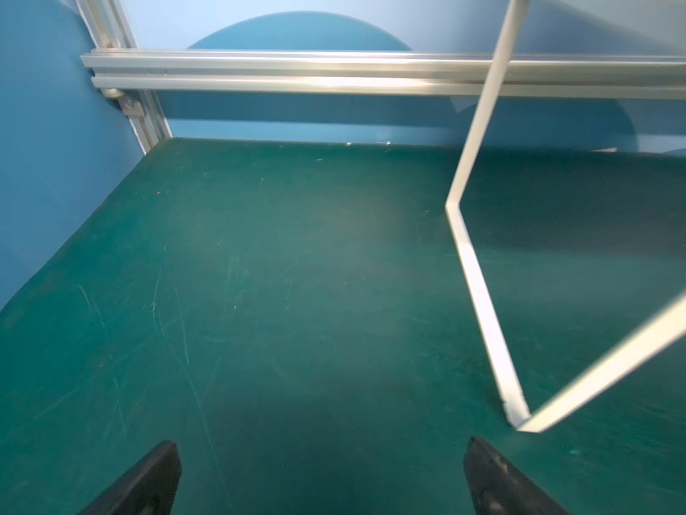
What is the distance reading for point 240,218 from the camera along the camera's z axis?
10.91 inches

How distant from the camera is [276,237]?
26.1cm

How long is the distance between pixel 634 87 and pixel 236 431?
47.6 cm

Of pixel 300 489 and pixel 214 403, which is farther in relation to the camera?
pixel 214 403

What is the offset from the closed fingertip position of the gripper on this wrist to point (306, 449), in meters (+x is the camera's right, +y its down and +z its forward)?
(-0.013, 0.040, 0.058)

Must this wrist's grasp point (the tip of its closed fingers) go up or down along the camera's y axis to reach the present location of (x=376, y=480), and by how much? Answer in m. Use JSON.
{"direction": "down", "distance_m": 0.049}

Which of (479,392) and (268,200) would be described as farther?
(268,200)

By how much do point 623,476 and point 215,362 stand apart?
0.233m

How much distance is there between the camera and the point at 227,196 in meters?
0.301

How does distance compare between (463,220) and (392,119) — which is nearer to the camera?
(463,220)

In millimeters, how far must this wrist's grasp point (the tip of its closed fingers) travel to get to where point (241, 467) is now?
82

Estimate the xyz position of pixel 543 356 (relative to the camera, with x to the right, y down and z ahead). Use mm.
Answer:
(128, 61, 193)

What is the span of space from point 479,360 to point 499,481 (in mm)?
130

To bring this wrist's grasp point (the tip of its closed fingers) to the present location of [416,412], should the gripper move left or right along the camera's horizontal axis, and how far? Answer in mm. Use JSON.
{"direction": "right", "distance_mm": 49}

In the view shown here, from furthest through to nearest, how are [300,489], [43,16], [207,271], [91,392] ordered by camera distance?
[43,16] > [207,271] > [91,392] > [300,489]

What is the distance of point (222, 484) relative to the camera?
13.5cm

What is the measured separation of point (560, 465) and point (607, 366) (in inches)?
2.97

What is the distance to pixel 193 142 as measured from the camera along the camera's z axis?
1.230ft

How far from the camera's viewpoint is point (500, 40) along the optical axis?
21.8 cm

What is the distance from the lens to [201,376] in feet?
0.565

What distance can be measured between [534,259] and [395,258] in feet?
0.372

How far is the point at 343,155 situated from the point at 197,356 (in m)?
0.268

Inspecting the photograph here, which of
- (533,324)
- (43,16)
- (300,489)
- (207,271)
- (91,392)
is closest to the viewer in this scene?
(300,489)

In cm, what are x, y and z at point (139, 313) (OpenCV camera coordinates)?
(-15.2, 3.9, 20.1)

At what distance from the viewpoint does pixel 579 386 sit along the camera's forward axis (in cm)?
12.6

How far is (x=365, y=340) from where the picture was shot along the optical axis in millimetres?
195

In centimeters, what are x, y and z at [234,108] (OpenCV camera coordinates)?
(-14.5, -18.2, 38.5)
